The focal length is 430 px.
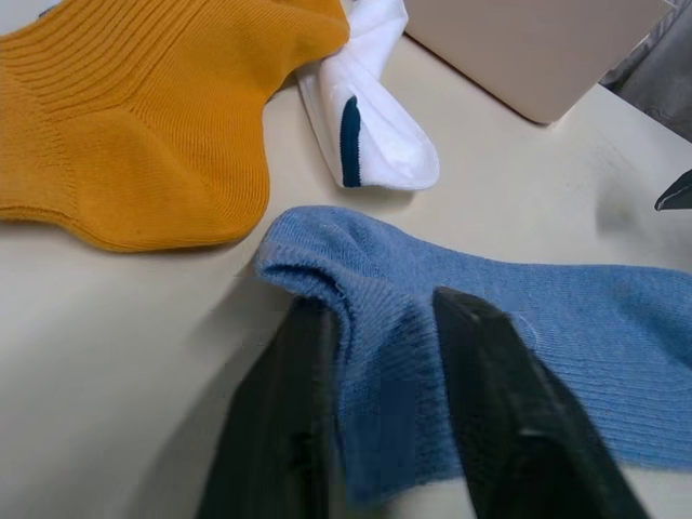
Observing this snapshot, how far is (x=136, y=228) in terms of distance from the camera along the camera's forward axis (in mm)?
106

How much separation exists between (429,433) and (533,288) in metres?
0.089

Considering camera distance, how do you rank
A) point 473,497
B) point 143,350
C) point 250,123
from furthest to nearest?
point 250,123
point 143,350
point 473,497

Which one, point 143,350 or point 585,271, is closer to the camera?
point 143,350

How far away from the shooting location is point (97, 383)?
0.300 feet

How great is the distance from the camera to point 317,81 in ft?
0.613

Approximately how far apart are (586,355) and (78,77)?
0.584 ft

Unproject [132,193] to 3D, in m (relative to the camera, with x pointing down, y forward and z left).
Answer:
(-0.018, 0.110, 0.056)

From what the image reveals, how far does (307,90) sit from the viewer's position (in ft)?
0.624

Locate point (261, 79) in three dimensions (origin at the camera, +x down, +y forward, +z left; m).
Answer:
(-0.072, 0.167, 0.034)

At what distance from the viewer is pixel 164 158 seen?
0.116 metres

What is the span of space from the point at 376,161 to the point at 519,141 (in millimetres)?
183

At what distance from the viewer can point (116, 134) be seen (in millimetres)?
114

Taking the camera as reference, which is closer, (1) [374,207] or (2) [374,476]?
(2) [374,476]

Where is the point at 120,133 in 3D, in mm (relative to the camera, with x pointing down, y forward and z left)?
(-35, 114, 62)

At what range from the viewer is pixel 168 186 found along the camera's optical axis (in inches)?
4.44

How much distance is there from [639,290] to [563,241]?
0.062 meters

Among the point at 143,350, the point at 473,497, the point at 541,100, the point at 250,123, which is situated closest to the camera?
the point at 473,497

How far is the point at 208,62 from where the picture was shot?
143mm

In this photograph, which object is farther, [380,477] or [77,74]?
[77,74]

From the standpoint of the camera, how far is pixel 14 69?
112 mm

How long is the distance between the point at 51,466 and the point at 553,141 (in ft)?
1.138

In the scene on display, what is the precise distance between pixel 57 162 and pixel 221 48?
0.069 metres
